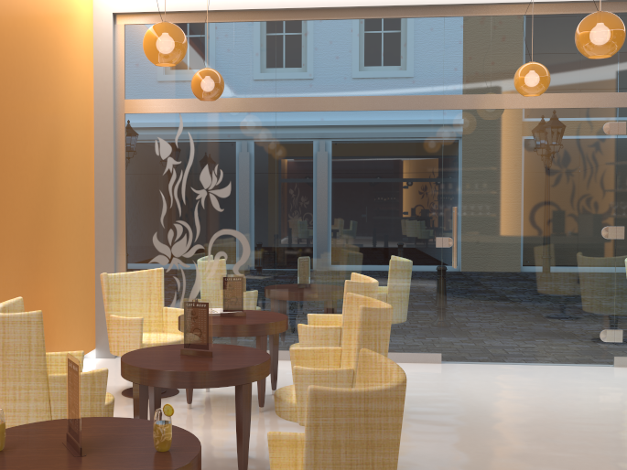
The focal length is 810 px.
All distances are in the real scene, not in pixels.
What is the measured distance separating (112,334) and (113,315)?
15 cm

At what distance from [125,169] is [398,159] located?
2749mm

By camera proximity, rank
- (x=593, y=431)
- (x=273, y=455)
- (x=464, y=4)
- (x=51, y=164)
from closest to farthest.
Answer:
(x=273, y=455) → (x=593, y=431) → (x=51, y=164) → (x=464, y=4)

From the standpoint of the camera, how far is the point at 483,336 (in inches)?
320

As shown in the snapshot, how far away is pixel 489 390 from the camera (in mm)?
6960

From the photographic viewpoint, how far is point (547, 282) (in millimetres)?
8089

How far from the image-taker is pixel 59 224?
7.04 meters

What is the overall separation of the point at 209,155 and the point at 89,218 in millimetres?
1348

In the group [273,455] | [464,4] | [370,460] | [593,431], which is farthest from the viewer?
[464,4]

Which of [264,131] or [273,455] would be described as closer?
[273,455]

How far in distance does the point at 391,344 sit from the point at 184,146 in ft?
9.41

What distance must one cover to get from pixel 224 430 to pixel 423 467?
57.2 inches

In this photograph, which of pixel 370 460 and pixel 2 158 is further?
pixel 2 158

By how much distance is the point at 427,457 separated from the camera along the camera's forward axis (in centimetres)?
508

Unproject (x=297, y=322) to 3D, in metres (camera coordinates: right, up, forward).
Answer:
(-0.16, -0.88, 8.17)

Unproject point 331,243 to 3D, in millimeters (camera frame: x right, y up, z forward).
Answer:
(179, -87, 8131)

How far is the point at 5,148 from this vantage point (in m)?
5.86

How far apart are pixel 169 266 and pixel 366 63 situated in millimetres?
2826

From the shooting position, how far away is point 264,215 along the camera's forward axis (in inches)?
320

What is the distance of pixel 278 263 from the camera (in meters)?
8.15

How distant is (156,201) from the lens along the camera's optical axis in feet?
26.8

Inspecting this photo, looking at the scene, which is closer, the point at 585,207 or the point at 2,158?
the point at 2,158

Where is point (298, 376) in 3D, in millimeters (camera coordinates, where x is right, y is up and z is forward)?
(-81, -769, 4421)
